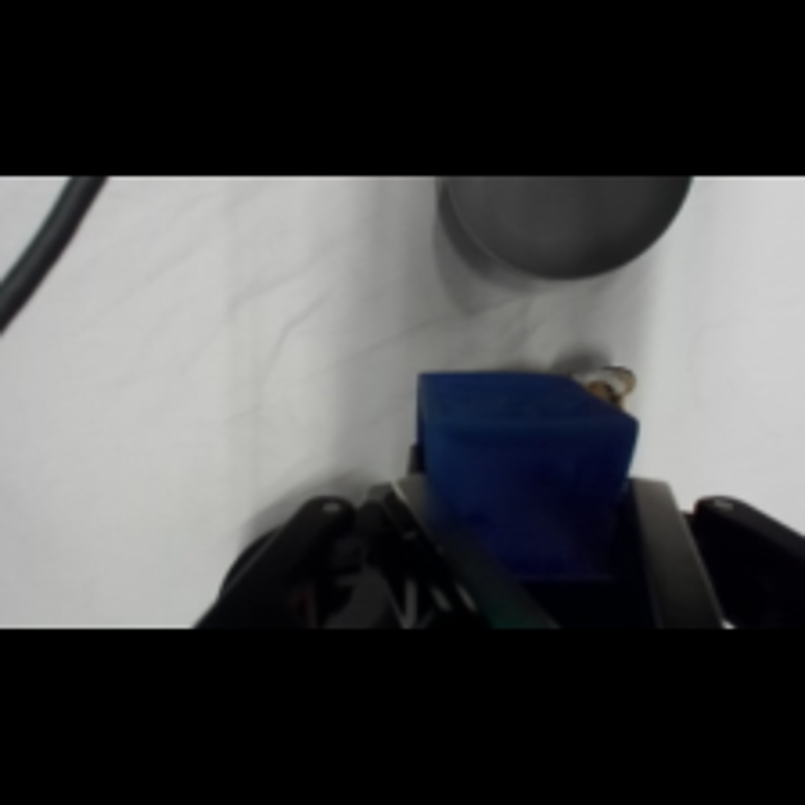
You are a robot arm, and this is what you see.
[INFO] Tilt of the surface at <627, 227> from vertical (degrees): 29
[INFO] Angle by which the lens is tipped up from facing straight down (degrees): 5
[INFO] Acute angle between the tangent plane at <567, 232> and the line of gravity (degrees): 81
